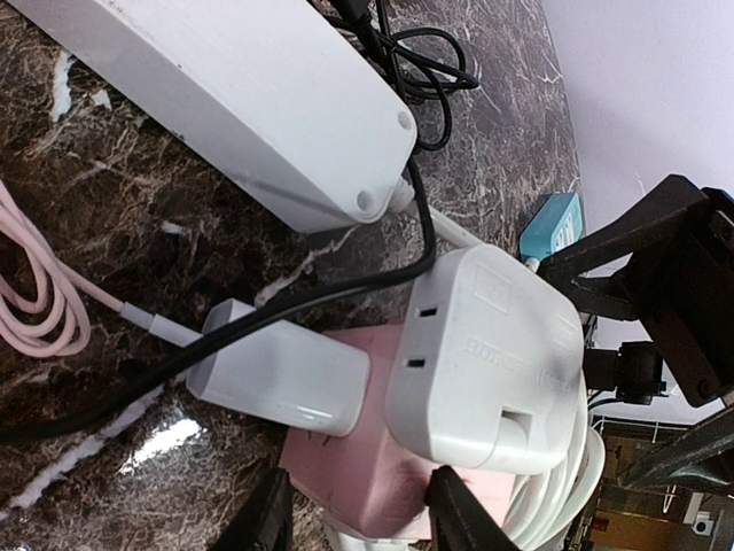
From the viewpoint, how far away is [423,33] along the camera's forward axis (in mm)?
188

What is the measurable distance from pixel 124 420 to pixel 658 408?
2.895 ft

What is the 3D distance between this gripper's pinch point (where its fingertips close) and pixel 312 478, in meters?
0.023

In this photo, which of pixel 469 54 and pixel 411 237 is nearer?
pixel 411 237

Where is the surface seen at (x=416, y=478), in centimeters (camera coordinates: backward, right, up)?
(-9.3, 1.6, -5.2)

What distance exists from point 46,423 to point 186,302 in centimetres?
6.0

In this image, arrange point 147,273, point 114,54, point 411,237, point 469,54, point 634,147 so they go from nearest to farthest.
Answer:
point 114,54 < point 147,273 < point 411,237 < point 469,54 < point 634,147

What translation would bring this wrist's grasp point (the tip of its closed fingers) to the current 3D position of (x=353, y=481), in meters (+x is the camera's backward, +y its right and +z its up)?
(-0.001, -0.003, 0.001)

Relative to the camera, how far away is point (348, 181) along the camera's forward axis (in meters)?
0.107

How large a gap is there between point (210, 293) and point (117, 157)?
5.4cm

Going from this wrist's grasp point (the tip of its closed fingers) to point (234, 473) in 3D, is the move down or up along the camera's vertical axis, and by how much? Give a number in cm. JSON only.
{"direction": "down", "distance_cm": 2.0}

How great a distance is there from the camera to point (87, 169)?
0.310ft

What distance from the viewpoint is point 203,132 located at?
0.322 ft

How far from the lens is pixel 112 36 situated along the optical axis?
2.82 inches

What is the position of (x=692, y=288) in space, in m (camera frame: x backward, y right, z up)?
(-0.125, 0.142, -0.005)

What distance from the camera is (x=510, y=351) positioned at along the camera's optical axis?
0.094 meters

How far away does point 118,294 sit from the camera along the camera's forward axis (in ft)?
0.339

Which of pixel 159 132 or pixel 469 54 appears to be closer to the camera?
pixel 159 132

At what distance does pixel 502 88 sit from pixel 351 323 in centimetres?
28.1

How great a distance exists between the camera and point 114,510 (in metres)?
0.096

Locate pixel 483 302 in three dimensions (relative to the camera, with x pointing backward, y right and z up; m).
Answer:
(-0.091, 0.030, -0.006)

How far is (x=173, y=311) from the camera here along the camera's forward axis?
11.7 centimetres

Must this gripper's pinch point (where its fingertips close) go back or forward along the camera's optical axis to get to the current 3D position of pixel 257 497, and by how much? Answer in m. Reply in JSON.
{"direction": "back", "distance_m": 0.018}

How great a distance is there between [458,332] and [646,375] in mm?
505

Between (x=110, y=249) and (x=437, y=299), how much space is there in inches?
3.69

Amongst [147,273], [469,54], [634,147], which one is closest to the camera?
[147,273]

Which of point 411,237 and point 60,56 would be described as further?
point 411,237
